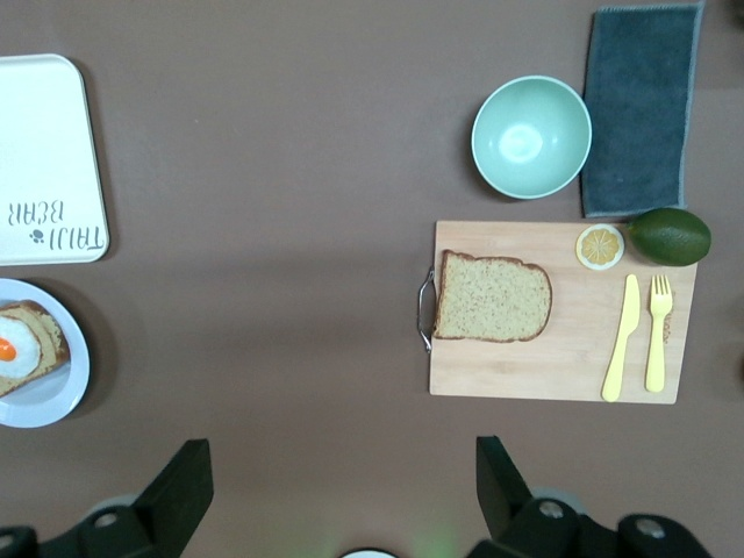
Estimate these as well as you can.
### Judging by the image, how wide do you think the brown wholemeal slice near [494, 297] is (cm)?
Approx. 14.3 cm.

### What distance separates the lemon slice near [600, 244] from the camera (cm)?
Approx. 56.0 cm.

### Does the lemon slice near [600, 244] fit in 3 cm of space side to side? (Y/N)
N.

